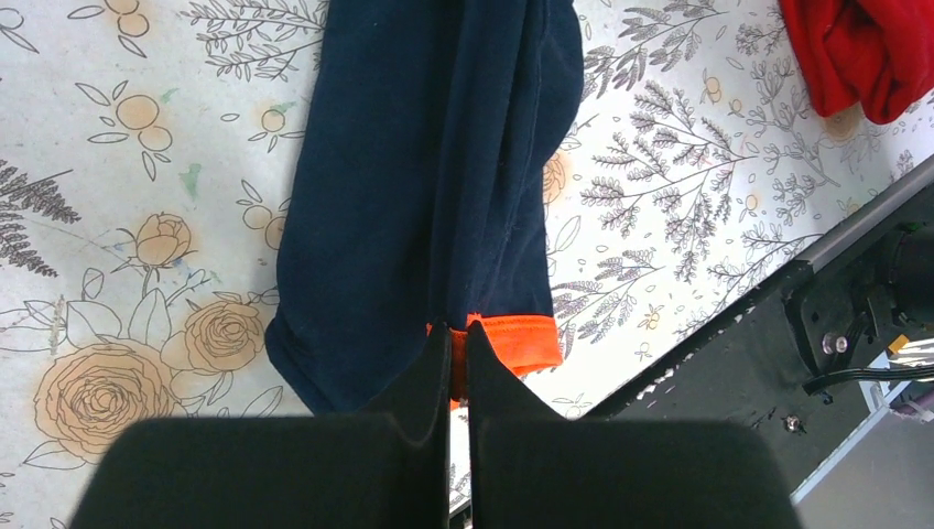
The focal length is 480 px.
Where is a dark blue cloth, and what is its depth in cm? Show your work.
Pixel: (430, 129)
Edges: (294, 187), (543, 219)
Size in pixels = sqrt((543 - 294)^2 + (219 - 187)^2) = 251 px
True size: about 10.1 cm
Depth = focal length * true size / size in pixels = 480 * 10.1 / 251 = 19.3 cm
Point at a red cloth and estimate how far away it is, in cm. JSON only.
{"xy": [860, 39], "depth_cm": 25.8}
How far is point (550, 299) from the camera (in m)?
0.204
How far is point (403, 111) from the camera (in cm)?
18.8
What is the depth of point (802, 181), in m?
0.284
